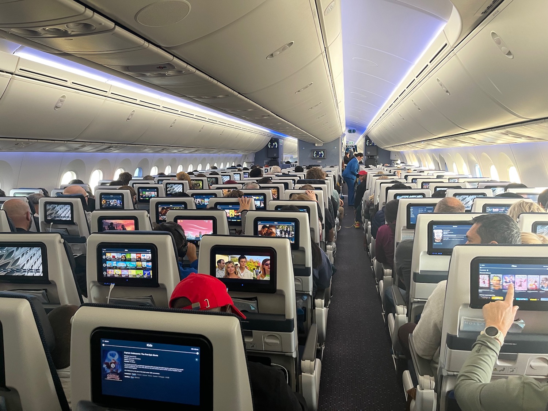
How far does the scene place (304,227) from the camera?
415 centimetres

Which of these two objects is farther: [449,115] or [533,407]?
[449,115]

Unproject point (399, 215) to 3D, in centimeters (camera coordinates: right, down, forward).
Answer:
(148, 12, 514)

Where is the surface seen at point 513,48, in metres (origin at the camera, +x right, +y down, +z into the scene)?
(2.51, -1.65, 4.54)

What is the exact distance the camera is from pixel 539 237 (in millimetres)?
3332

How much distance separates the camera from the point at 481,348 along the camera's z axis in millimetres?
1909

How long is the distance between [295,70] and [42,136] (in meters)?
6.01

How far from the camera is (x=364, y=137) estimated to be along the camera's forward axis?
39719 mm

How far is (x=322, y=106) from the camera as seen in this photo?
12.6m

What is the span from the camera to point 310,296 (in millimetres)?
4410

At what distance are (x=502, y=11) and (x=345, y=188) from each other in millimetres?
20626

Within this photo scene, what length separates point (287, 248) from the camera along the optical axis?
2924 millimetres

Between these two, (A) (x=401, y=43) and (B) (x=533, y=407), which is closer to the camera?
(B) (x=533, y=407)

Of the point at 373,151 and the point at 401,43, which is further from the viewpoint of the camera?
the point at 373,151

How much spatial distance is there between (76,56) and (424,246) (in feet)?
12.9

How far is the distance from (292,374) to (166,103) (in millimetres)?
11082

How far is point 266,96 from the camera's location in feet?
27.7

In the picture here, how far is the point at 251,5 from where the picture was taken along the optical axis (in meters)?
3.63

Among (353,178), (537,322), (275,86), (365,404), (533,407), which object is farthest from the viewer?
(353,178)

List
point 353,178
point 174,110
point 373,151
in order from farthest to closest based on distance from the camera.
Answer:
point 373,151 → point 353,178 → point 174,110

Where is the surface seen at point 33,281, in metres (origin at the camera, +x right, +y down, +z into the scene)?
(-1.74, 0.55, 3.14)

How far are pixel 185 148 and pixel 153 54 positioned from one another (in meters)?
15.4

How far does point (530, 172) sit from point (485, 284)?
1083cm
